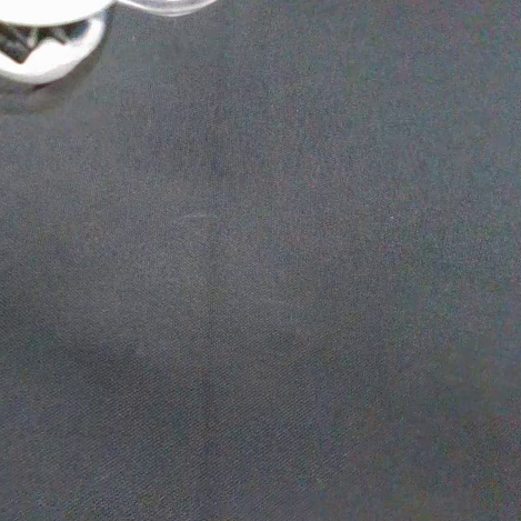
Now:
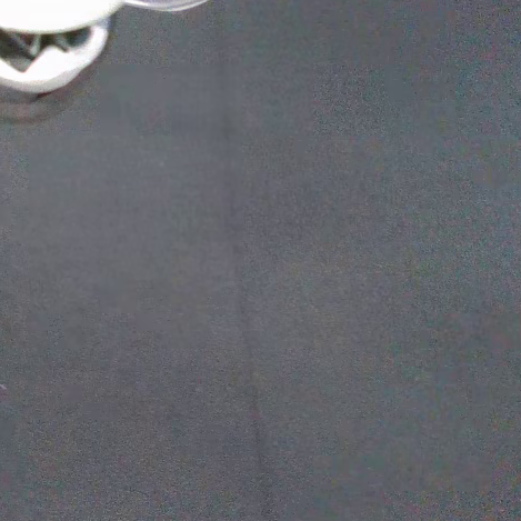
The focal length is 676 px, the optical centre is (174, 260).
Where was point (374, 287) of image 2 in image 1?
[374, 241]
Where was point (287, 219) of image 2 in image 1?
[278, 137]
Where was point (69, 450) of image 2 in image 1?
out of view
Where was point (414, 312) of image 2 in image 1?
[417, 280]
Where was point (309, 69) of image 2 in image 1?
out of view
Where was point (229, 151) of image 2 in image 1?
[217, 35]
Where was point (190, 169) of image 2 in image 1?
[164, 51]
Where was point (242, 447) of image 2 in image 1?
[182, 432]
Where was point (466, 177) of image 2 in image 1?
[500, 116]
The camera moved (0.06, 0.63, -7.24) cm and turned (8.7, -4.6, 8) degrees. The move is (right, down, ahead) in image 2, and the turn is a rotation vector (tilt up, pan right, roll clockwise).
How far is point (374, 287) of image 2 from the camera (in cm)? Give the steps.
In image 1: (374, 241)
Lens distortion: small
With the camera's turn undone = (374, 241) rotated by (-8.7, 4.6, -8) degrees = (438, 312)
Parallax in x = 438 - 374 = 64 px
Pixels from centre = 438 - 174 = 264 px
Depth = (focal length * move right - pixels from centre * move ahead) / parallax = (676 * 0.06 - 264 * (-7.24)) / 64 = (40.56 - (-1911.36)) / 64 = 1951.92 / 64 = 30.5 cm
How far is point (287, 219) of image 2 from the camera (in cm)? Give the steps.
In image 1: (278, 137)
Lens distortion: small
With the camera's turn undone = (278, 137) rotated by (-8.7, 4.6, -8) degrees = (321, 223)
Parallax in x = 321 - 287 = 34 px
Pixels from centre = 321 - 174 = 147 px
Depth = (focal length * move right - pixels from centre * move ahead) / parallax = (676 * 0.06 - 147 * (-7.24)) / 34 = (40.56 - (-1064.28)) / 34 = 1104.84 / 34 = 32.5 cm
